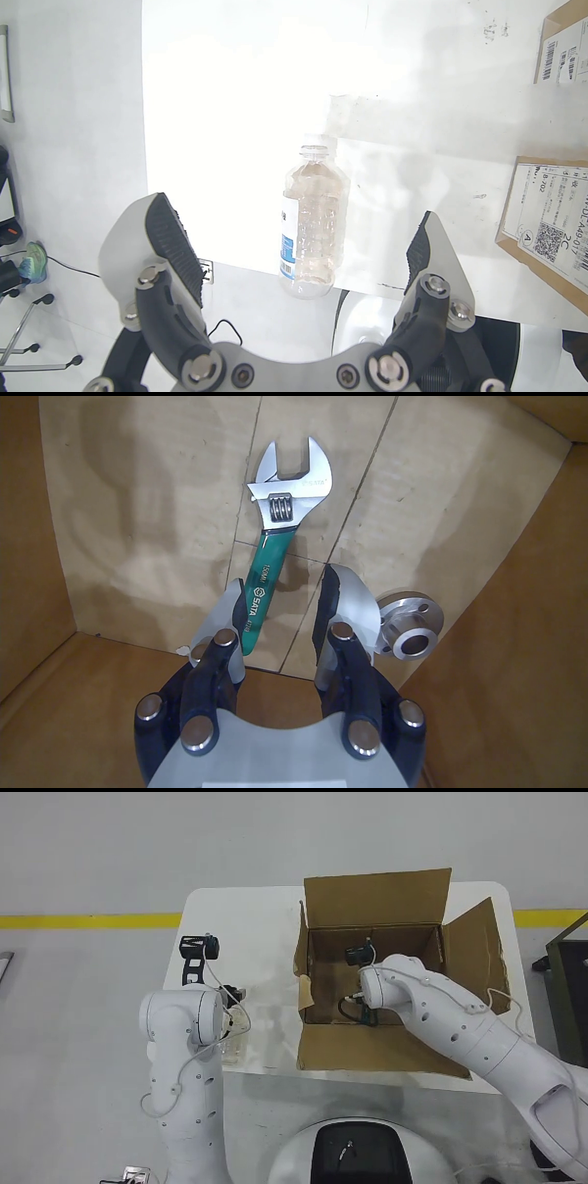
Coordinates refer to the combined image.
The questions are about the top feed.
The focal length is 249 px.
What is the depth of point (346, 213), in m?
0.30
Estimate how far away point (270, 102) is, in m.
0.29
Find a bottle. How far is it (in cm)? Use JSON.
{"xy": [312, 226], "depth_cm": 23.4}
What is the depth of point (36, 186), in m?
1.20
